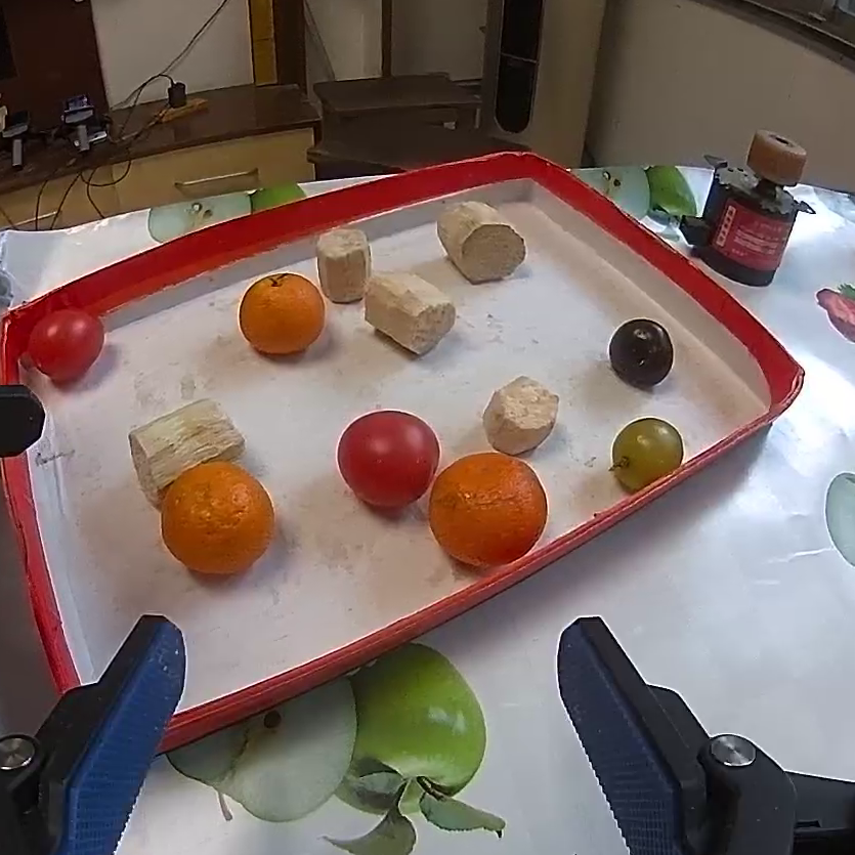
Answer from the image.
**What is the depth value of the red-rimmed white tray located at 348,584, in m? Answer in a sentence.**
In camera coordinates, the red-rimmed white tray located at 348,584 has a depth of 0.198 m.

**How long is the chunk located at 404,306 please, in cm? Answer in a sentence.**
The span of the chunk located at 404,306 along its longest direction is 3.8 cm.

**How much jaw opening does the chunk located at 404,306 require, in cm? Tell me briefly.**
The chunk located at 404,306 has a width of 2.7 cm.

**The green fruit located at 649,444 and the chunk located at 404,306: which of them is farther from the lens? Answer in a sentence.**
Of the green fruit located at 649,444 and the chunk located at 404,306, the one sitting further away is the chunk.

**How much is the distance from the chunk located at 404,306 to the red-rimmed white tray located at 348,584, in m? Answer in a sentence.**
As the crow flies, the chunk located at 404,306 to the red-rimmed white tray located at 348,584 is 0.112 m.

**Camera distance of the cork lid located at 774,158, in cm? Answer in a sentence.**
The z-distance from the camera to the cork lid located at 774,158 is 26.8 cm.

